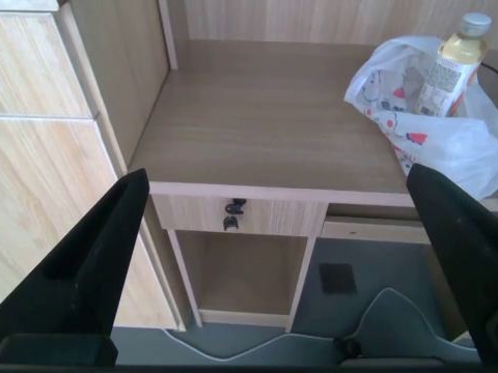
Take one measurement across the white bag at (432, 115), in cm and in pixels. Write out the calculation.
Actual span: about 29.8 cm
Edges: (377, 48), (494, 190)
Apparent span = sqrt((494 - 377)^2 + (190 - 48)^2) = 184 px
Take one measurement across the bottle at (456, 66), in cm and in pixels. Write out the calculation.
Actual span: about 6.2 cm
Edges: (437, 58), (475, 74)
Apparent span = sqrt((475 - 437)^2 + (74 - 58)^2) = 41 px
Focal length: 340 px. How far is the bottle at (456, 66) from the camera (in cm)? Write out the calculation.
Distance = focal length * actual span / apparent span = 340 * 6.2 / 41 = 51.4 cm
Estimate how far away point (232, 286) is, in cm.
97.1
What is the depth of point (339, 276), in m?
1.09
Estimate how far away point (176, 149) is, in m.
0.54
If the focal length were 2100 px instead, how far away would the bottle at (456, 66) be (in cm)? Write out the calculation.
Distance = focal length * actual span / apparent span = 2100 * 6.2 / 41 = 317.6 cm
